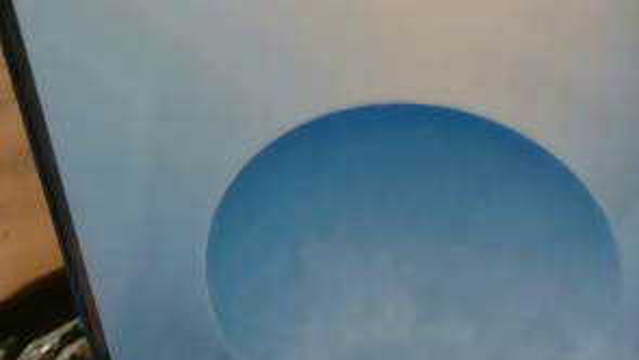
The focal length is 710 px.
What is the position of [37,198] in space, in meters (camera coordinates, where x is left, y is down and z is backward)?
(0.126, 0.009, -0.340)

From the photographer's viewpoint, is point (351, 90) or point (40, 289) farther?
point (40, 289)

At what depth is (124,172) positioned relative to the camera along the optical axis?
0.239 feet

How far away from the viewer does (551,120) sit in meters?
0.06

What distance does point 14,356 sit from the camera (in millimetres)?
436

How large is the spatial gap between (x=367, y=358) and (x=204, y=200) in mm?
25

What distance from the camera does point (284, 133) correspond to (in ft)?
0.22

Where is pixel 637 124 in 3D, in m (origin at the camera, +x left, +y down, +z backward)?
(-0.029, -0.005, -0.061)

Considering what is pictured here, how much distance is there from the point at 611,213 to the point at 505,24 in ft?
0.07

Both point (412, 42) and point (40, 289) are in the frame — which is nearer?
point (412, 42)

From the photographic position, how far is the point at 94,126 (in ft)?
0.23

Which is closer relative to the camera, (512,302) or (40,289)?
(512,302)

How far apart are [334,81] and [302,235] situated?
0.054 ft

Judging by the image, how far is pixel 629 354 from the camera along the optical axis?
7.1 centimetres

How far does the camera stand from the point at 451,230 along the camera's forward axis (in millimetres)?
70

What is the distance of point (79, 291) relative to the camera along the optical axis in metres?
0.08

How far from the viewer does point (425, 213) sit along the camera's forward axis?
2.73 inches

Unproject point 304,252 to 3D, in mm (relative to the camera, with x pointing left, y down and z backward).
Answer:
(1, 8, -73)

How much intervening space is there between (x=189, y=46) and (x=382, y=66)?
0.69 inches

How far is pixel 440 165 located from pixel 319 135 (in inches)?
0.47
